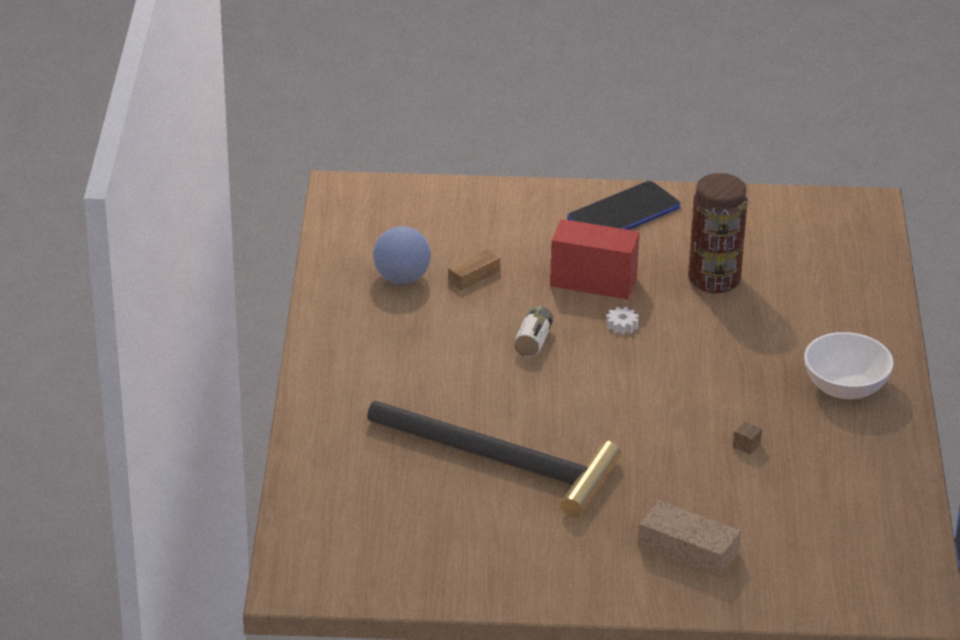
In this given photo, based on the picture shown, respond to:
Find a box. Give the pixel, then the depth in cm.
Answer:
(689, 538), 301.3 cm

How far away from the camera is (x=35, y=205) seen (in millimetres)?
4948

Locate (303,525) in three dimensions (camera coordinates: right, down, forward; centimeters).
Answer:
(-19.5, 22.7, 307.2)

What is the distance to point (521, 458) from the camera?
313.7 centimetres

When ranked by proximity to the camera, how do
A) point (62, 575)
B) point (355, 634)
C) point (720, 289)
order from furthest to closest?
1. point (62, 575)
2. point (720, 289)
3. point (355, 634)

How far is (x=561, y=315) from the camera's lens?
338.7cm

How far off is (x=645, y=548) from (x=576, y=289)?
48.0 cm

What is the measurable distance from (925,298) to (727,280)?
142.2cm

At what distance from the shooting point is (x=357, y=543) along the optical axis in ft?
10.00

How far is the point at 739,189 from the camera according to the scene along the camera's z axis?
3358 millimetres

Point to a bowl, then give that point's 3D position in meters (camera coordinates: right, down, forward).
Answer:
[848, 364], at (0.438, 0.053, 3.303)

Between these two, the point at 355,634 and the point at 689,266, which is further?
the point at 689,266

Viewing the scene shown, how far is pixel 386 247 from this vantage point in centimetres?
339.3

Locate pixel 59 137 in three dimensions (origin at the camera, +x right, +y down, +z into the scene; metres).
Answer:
(-0.776, -0.337, 5.124)

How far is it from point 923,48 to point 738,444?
7.871 ft

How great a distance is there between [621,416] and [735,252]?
291 millimetres

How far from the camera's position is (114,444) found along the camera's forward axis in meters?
2.81

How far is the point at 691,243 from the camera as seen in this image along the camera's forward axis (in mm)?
3406
